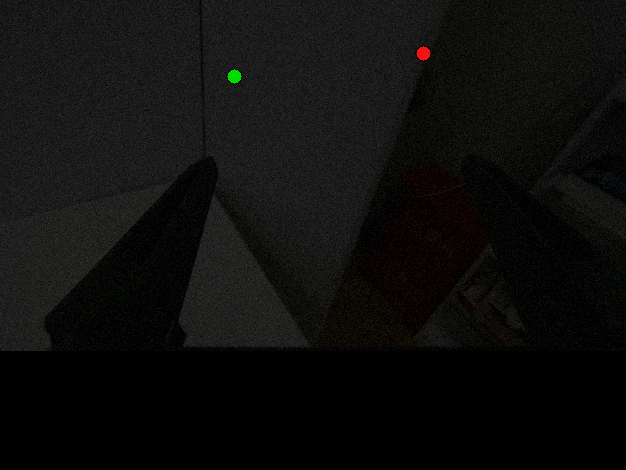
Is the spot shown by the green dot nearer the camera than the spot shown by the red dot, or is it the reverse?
the spot shown by the red dot
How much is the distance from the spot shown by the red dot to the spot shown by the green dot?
about 32.1 cm
